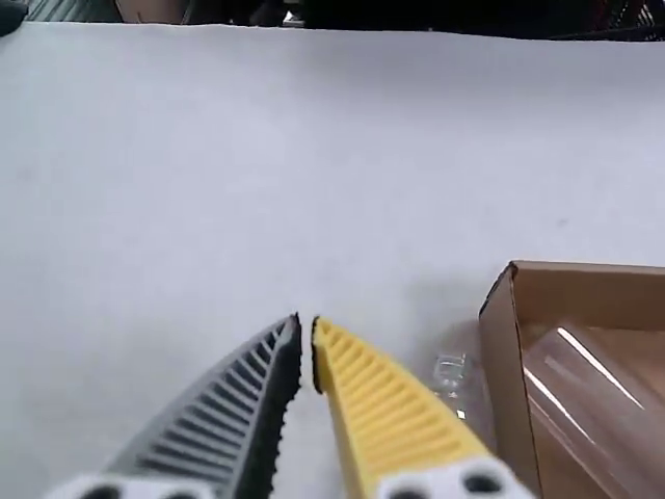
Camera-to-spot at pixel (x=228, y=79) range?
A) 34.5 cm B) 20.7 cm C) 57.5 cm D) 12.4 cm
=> A
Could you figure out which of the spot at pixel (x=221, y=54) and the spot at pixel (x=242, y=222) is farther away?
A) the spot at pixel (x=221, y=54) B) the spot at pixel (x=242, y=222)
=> A
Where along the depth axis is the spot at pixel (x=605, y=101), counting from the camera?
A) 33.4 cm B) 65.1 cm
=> A
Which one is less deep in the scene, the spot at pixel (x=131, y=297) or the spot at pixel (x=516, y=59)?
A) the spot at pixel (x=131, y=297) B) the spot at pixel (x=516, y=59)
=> A
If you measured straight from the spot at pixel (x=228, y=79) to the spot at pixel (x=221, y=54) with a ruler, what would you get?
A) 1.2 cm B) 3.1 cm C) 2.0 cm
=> B
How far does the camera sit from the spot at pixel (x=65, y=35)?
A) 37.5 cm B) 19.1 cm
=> A
